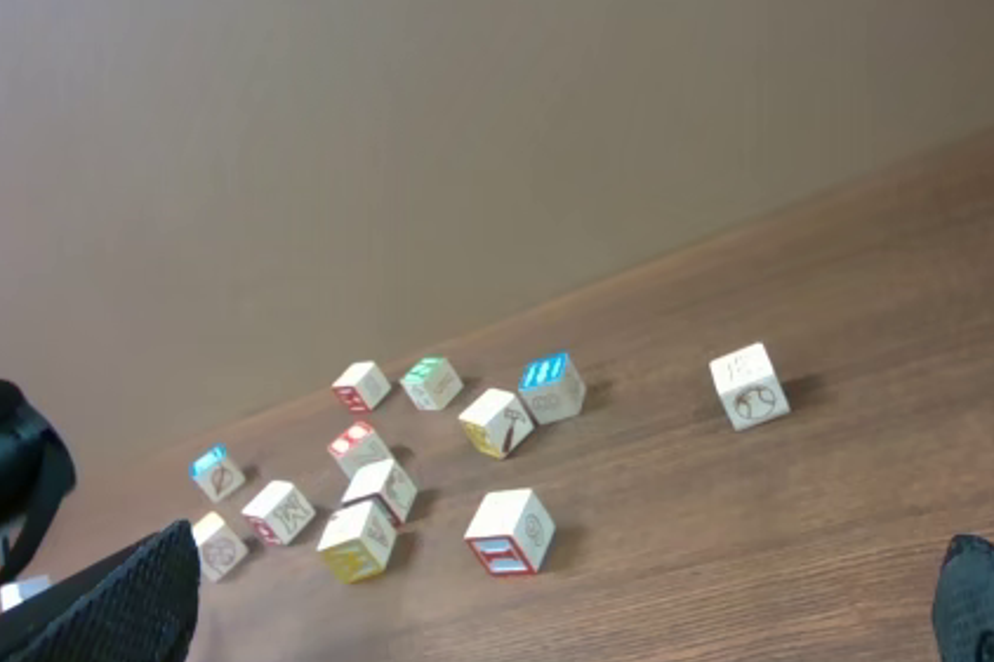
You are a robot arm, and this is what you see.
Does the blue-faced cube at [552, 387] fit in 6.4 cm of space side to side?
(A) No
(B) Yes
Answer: B
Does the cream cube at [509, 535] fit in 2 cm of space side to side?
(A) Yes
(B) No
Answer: B
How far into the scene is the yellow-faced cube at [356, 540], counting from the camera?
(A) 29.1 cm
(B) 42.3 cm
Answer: B
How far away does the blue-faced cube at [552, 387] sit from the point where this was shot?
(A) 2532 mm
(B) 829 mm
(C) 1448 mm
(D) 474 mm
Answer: D
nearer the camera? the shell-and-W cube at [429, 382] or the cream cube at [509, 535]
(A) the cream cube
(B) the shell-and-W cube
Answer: A
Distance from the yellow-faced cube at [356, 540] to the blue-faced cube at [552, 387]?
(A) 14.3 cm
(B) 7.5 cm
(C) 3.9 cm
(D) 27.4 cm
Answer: A
